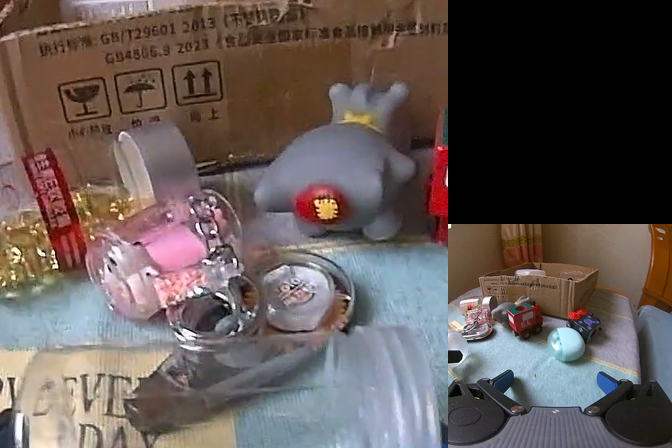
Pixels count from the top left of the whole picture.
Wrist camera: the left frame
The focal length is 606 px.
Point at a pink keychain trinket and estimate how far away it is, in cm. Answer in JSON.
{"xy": [170, 257], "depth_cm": 20.0}
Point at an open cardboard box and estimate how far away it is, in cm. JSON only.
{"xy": [267, 55], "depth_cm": 24.2}
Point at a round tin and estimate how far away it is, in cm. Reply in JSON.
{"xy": [303, 294], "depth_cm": 20.1}
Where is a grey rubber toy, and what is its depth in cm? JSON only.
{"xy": [336, 176], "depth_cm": 20.5}
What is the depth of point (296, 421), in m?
0.12
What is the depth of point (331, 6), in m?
0.23
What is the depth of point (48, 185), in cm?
20.7
